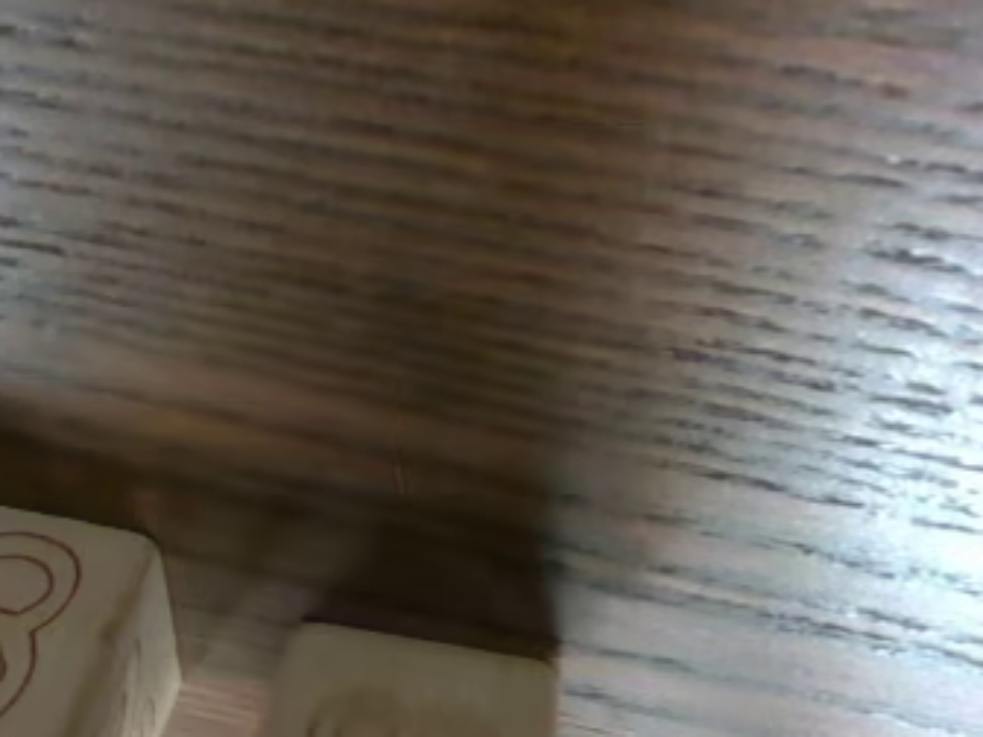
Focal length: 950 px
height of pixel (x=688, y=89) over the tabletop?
0.0 centimetres
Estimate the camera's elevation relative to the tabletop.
6.1 centimetres
